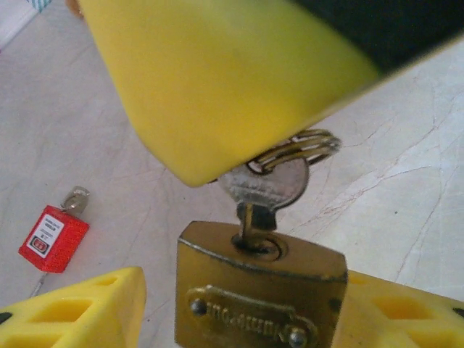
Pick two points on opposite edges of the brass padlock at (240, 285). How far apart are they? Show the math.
True size ~ 3.6 cm
Endpoints: (177, 284), (345, 288)
Size in the image = sqrt((345 - 177)**2 + (288 - 284)**2) = 168 px
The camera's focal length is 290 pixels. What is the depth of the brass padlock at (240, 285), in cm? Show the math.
Depth = focal length * true size / size in the image = 290 * 3.6 / 168 = 6.2 cm
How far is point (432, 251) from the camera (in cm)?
16.2
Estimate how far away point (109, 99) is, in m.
0.316
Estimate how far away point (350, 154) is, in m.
0.202
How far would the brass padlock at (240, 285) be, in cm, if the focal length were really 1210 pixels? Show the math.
Depth = focal length * true size / size in the image = 1210 * 3.6 / 168 = 25.9 cm
